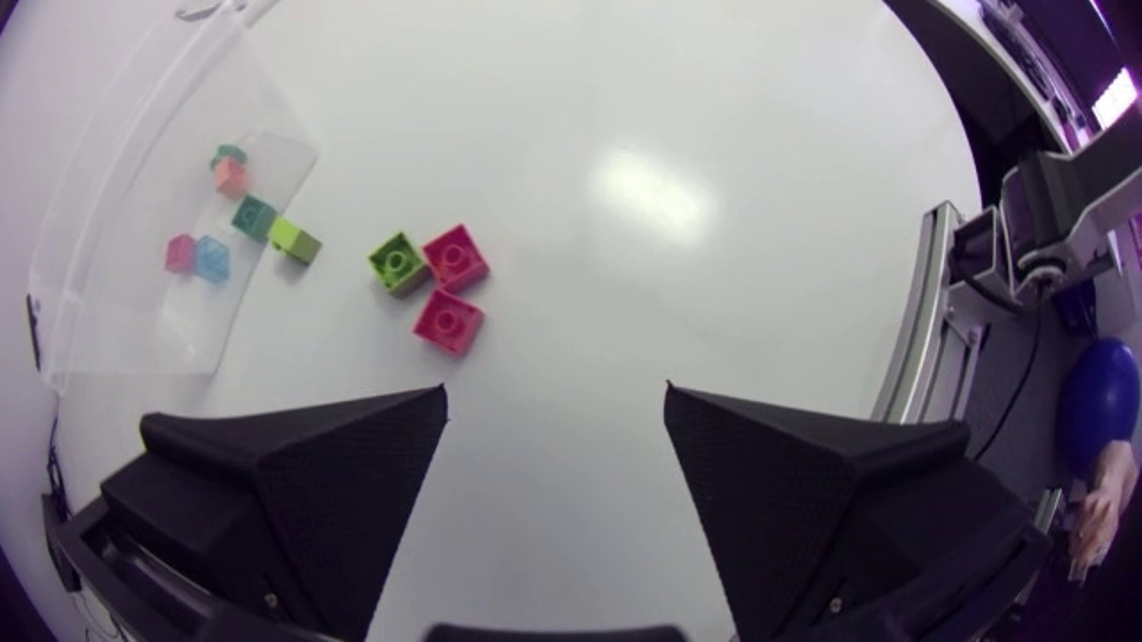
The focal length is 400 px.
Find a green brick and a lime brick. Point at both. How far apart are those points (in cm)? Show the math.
Green brick: pixel (395, 263), depth ≈ 25.5 cm
Lime brick: pixel (300, 241), depth ≈ 25.5 cm
Offset across the image ≈ 8.3 cm
Depth offset = 25.5 - 25.5 = 0.0 cm
Straight-line distance = √(offset across the image² + depth offset²) = √(8.3² + 0.0²) = 8.3 cm
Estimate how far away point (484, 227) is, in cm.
27.5
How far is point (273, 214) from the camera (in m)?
0.28
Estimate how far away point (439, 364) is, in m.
0.25
